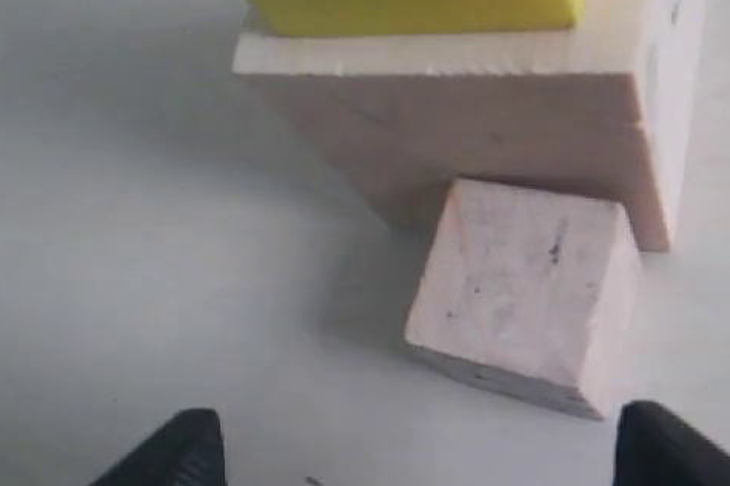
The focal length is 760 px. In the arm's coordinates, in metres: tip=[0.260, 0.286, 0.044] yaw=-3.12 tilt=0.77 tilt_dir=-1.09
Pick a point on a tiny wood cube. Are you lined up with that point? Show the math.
Tiny wood cube: pixel (521, 311)
Where the gripper would land if lowered vertically: (525, 475)
Offset right in the picture ≈ 0.010 m
Offset up in the picture ≈ 0.031 m
Picture right, in the arm's axes = (cos(yaw), sin(yaw)) = (cos(-3.12), sin(-3.12)) = (-1.000, -0.022)
Picture up, in the arm's axes = (-sin(yaw), cos(yaw)) = (0.022, -1.000)
Move = offset right × picture right + offset up × picture up = 0.010 × (-1.000, -0.022) + 0.031 × (0.022, -1.000) = (-0.009, -0.031) m
New position = tip + move = (0.260, 0.286) + (-0.009, -0.031) = (0.251, 0.255) m
Distance to move = √((-0.009)² + (-0.031)²) = 0.032 m
Lined up (within 0.02 m)? 0.032 ≥ 0.02, so no
